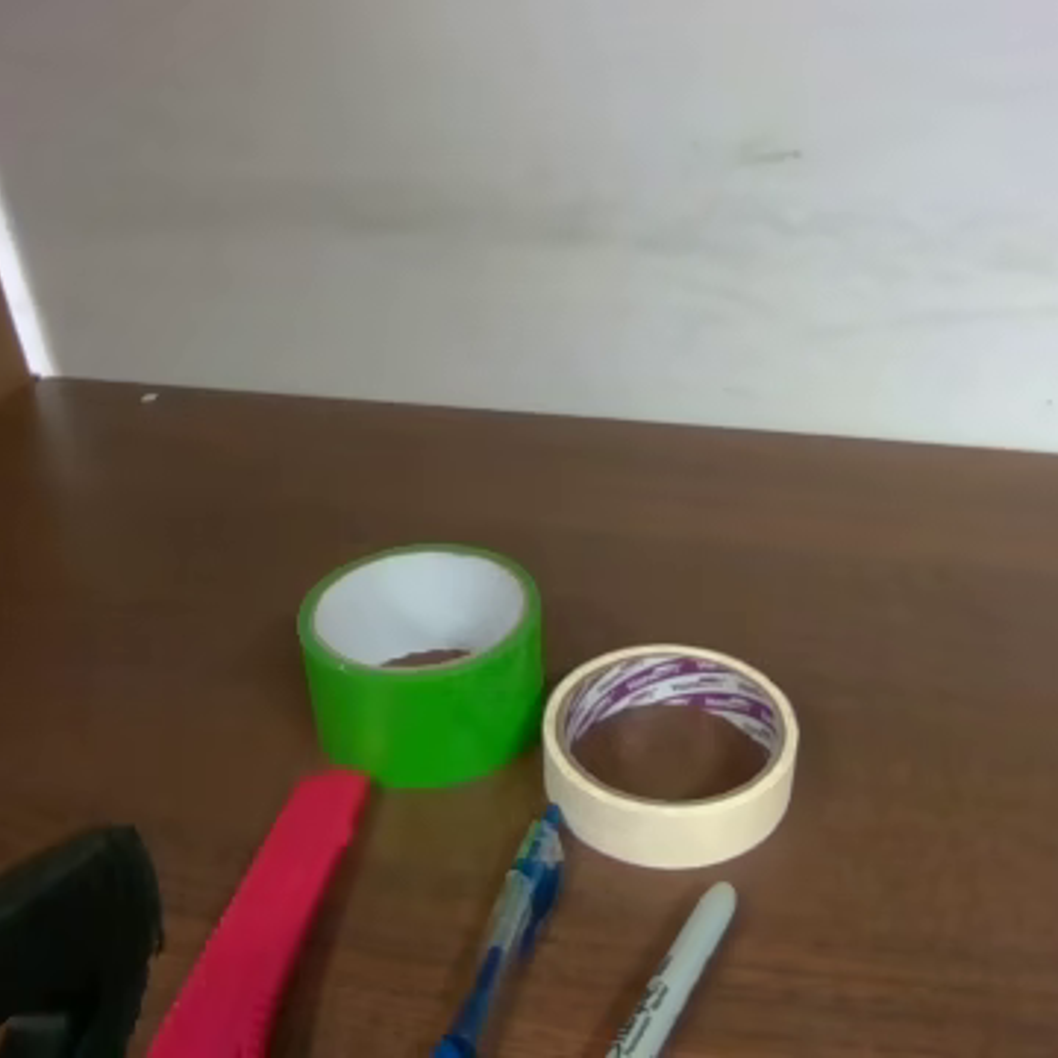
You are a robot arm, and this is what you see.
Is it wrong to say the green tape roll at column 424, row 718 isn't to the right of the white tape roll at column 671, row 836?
No
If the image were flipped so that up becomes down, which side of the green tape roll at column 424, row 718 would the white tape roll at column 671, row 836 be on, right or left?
Right
